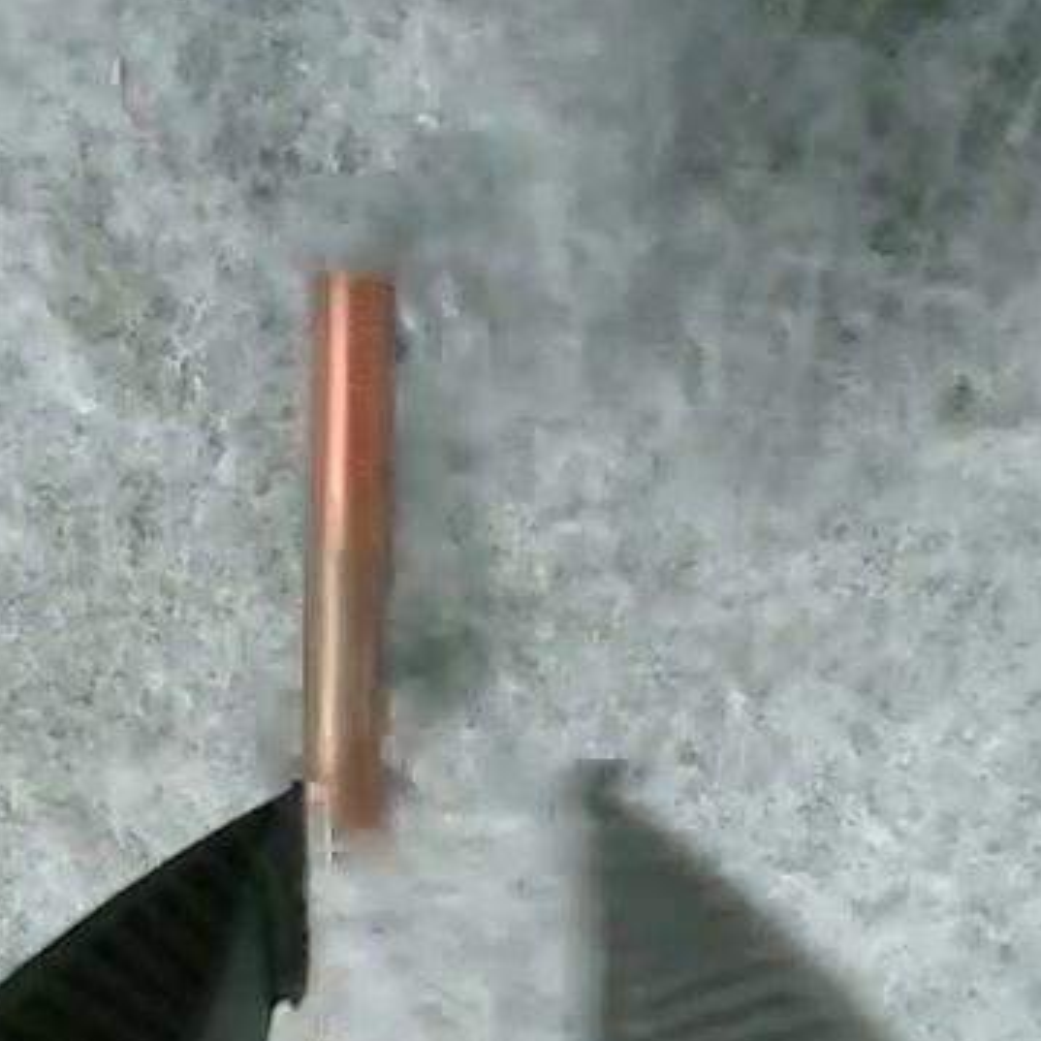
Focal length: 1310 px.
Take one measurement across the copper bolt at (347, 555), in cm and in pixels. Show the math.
Physical size: about 1.1 cm
Edge pixels: (306, 555), (390, 557)
Size in pixels = sqrt((390 - 306)^2 + (557 - 555)^2) = 84 px
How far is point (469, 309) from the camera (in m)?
0.155
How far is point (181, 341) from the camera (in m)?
0.155
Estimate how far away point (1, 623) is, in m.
0.172
